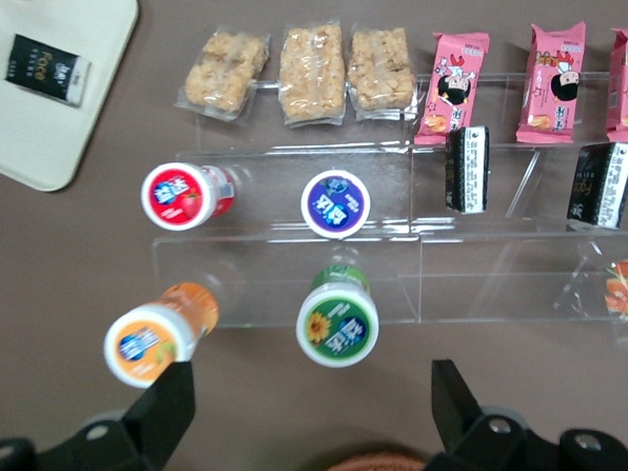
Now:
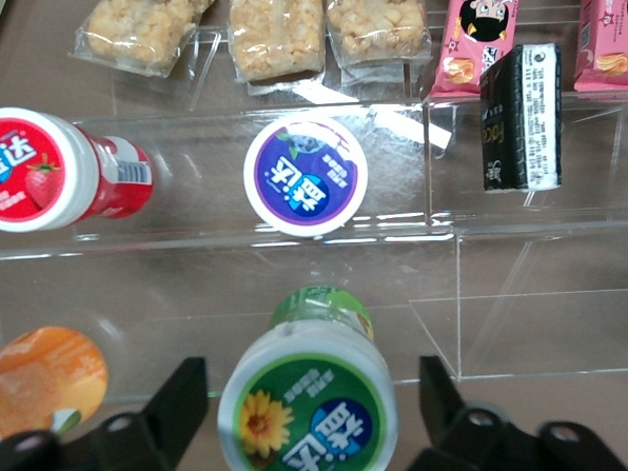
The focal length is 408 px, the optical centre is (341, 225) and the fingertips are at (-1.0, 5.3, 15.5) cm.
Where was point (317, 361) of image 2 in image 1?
[343, 300]
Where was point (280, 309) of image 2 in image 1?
[318, 277]
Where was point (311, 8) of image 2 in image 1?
[337, 75]
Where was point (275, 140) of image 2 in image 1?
[319, 185]
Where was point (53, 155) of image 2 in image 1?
[197, 189]
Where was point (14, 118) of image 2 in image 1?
[177, 169]
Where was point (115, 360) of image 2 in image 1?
[223, 303]
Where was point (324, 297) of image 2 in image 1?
[343, 271]
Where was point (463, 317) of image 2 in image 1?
[423, 287]
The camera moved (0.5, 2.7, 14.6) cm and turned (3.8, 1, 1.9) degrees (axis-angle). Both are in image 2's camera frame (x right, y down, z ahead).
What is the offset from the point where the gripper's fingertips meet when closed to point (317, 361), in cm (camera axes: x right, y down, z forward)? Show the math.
In image 1: (343, 300)
Lens distortion: small
With the camera's turn undone = (343, 300) rotated by (-3.8, -1, -1.9) degrees = (339, 328)
Shift in y = 328 - 361 = -33 px
Pixels from centre = 328 - 225 = 103 px
Depth = (focal length * move down - pixels from centre * move ahead) / shift = (408 * 2.7 - 103 * 14.6) / (-33) = (1101.6 - 1503.8) / (-33) = -402.2 / (-33) = 12.2 cm
Right of the camera = (x - centre x) * depth / focal length = (317 - 341) * 12.2 / 408 = -0.7 cm
Down from the camera = (y - centre y) * depth / focal length = (361 - 225) * 12.2 / 408 = 4.1 cm
Offset = (right, down, depth) - fingertips = (-0.7, 4.1, 12.2) - (-1.0, 5.3, 15.5) = (0.3, -1.2, -3.3) cm
Is that point where the fingertips would close? maybe
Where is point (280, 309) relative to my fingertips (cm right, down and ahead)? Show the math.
In image 1: (318, 277)
Lens distortion: small
With the camera's turn undone = (318, 277) rotated by (-3.8, -1, -1.9) degrees = (313, 306)
Shift in x = 313 - 280 = 33 px
Pixels from centre = 313 - 341 = -28 px
Depth = (focal length * move right - pixels from centre * move ahead) / shift = (408 * 0.5 - (-28) * 14.6) / 33 = (204 - (-408.8)) / 33 = 612.8 / 33 = 18.6 cm
Right of the camera = (x - centre x) * depth / focal length = (280 - 341) * 18.6 / 408 = -2.8 cm
Down from the camera = (y - centre y) * depth / focal length = (309 - 225) * 18.6 / 408 = 3.8 cm
Offset = (right, down, depth) - fingertips = (-2.8, 3.8, 18.6) - (-1.0, 5.3, 15.5) = (-1.8, -1.5, 3.1) cm
Is that point where the fingertips would close? no
